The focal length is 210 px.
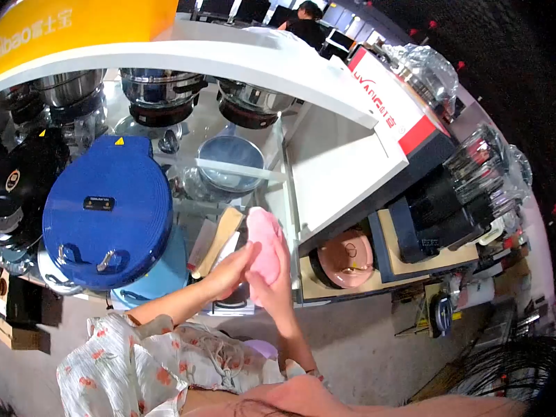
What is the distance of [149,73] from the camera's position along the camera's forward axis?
447mm

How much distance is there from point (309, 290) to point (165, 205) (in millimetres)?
746

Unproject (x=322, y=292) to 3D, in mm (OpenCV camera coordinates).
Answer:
(215, 396, 950)

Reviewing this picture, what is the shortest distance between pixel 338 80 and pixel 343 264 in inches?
28.56

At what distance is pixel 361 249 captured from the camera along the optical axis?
0.957 meters

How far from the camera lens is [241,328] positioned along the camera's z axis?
1184 millimetres

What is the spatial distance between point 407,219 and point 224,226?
497 mm

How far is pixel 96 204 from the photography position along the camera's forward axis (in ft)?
1.075

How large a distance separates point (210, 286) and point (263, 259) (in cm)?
10.0

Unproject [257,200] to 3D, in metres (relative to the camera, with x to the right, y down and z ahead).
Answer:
(-0.105, -0.042, 1.112)

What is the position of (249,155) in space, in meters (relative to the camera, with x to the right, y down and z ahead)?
(-0.135, -0.261, 1.019)

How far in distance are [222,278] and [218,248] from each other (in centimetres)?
19.7

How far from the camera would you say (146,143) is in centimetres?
45.8

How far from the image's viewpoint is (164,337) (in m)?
0.185

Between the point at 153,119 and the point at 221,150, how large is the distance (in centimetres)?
41.7

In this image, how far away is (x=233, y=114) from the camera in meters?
0.755

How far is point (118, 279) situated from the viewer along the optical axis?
1.041 feet

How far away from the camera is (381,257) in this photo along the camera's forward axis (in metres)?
0.523
